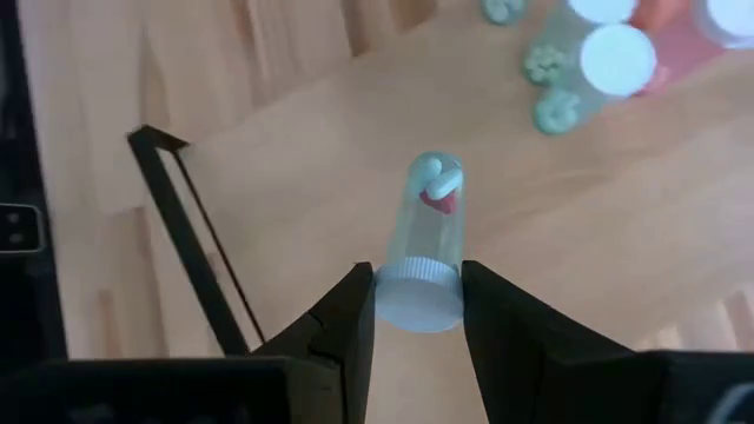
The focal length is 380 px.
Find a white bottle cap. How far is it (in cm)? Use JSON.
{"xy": [619, 72], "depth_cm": 13.5}
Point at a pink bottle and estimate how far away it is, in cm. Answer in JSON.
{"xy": [710, 30], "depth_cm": 13.8}
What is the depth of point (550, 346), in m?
0.060
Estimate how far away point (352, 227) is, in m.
0.199
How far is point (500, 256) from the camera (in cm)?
19.3
